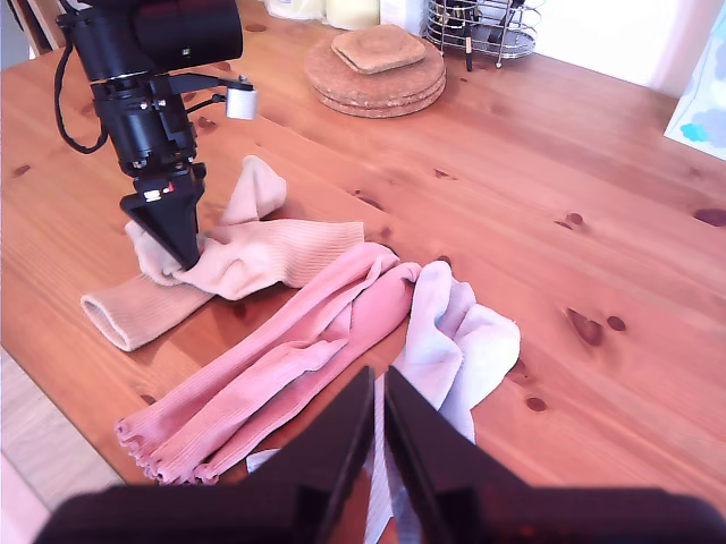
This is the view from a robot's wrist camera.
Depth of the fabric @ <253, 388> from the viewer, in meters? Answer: about 0.353m
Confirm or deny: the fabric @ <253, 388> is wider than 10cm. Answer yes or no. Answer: no
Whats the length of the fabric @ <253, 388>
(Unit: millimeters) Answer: about 243mm
